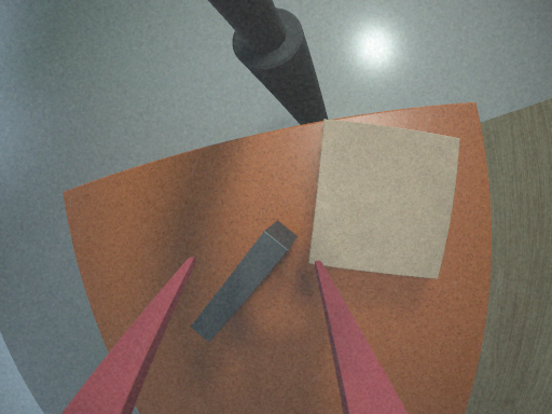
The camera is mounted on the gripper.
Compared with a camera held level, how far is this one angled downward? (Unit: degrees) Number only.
75
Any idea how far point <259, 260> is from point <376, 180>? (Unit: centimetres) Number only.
14.9
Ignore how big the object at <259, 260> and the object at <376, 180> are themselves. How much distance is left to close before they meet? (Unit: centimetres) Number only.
1.9
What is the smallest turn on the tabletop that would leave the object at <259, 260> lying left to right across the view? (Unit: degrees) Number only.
53
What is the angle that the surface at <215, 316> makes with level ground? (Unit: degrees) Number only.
0
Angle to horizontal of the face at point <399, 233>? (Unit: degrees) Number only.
0
